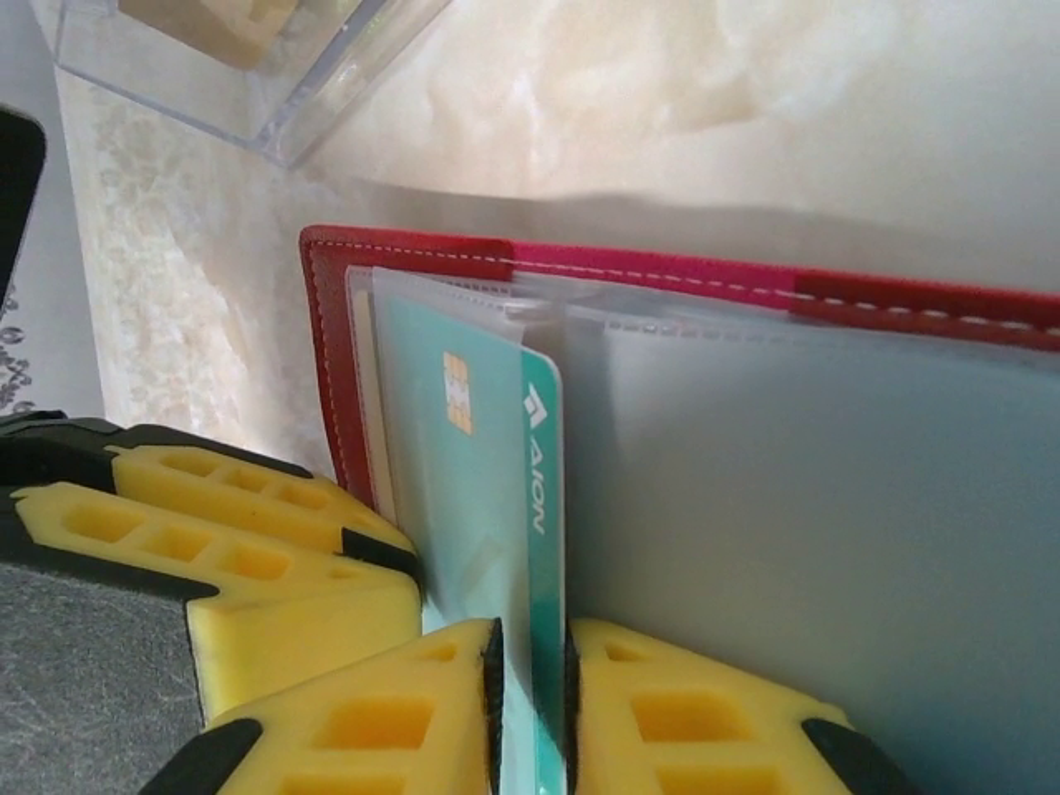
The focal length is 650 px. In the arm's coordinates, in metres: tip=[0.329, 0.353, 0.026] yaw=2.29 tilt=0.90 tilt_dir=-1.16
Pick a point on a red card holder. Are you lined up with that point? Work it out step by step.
Red card holder: at (969, 313)
Where the gripper would land, going straight down: (534, 650)
Offset right in the picture ≈ 0.045 m
Offset up in the picture ≈ 0.050 m
Picture right, in the arm's axes = (cos(yaw), sin(yaw)) = (cos(2.29), sin(2.29)) = (-0.659, 0.752)
Picture up, in the arm's axes = (-sin(yaw), cos(yaw)) = (-0.752, -0.659)
Move = offset right × picture right + offset up × picture up = 0.045 × (-0.659, 0.752) + 0.050 × (-0.752, -0.659) = (-0.067, 0.001) m
New position = tip + move = (0.329, 0.353) + (-0.067, 0.001) = (0.262, 0.354) m
Distance to move = √((-0.067)² + 0.001²) = 0.067 m
Lined up (within 0.02 m)? 0.067 ≥ 0.02, so no
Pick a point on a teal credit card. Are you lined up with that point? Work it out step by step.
Teal credit card: at (472, 401)
Where the gripper would land, going straight down: (534, 650)
Offset right in the picture ≈ -0.013 m
Offset up in the picture ≈ 0.034 m
Picture right, in the arm's axes = (cos(yaw), sin(yaw)) = (cos(2.29), sin(2.29)) = (-0.659, 0.752)
Picture up, in the arm's axes = (-sin(yaw), cos(yaw)) = (-0.752, -0.659)
Move = offset right × picture right + offset up × picture up = -0.013 × (-0.659, 0.752) + 0.034 × (-0.752, -0.659) = (-0.017, -0.032) m
New position = tip + move = (0.329, 0.353) + (-0.017, -0.032) = (0.312, 0.321) m
Distance to move = √((-0.017)² + (-0.032)²) = 0.036 m
Lined up (within 0.02 m)? 0.036 ≥ 0.02, so no
